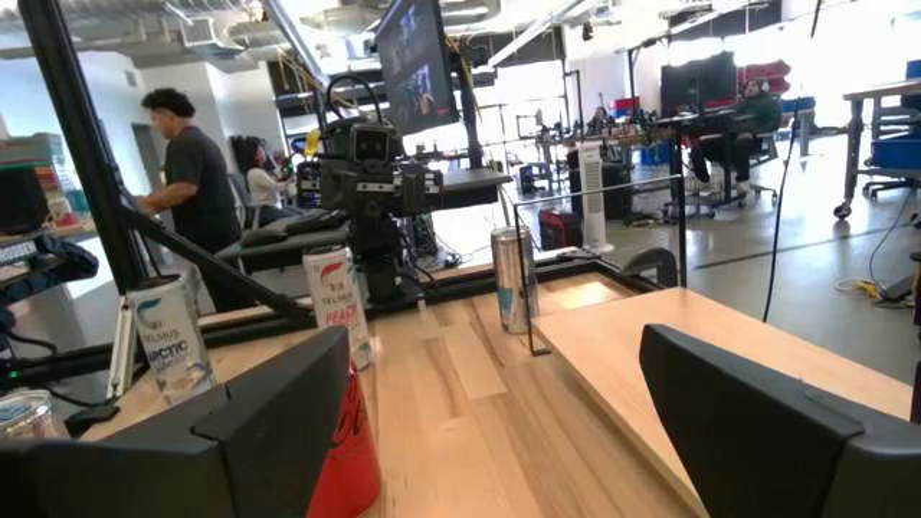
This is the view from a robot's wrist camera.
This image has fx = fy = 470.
Q1. How far sideways, vertically and forward or back is the red cola can from the tool tip in centimeters?
A1. 8.7 cm to the left, 21.0 cm down and 15.4 cm forward

